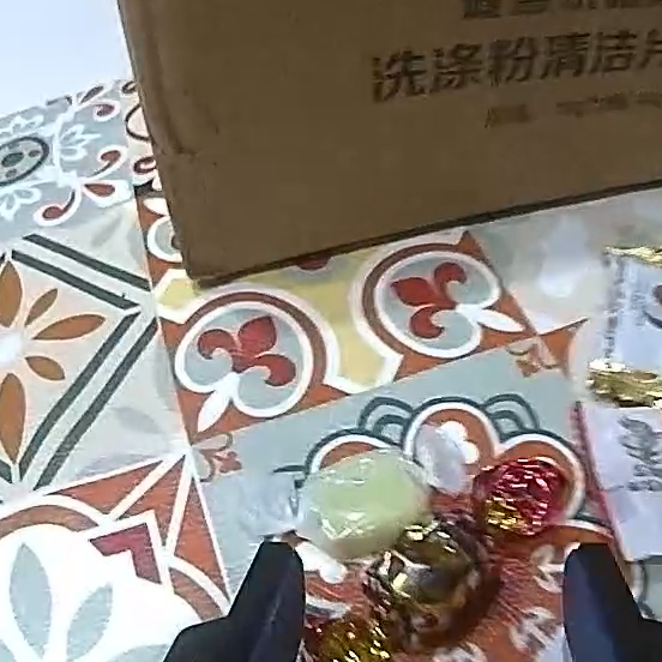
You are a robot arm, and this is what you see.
Held up as a printed transparency and seen from its reverse side, which side of the red foil candy at (517, 498) would the pale green sweet be on, left or right? Format: JSON
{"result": "right"}

If the pale green sweet were mistakenly moved to exactly where the red foil candy at (517, 498) is, would it shift to the left or right? Format: JSON
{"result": "right"}

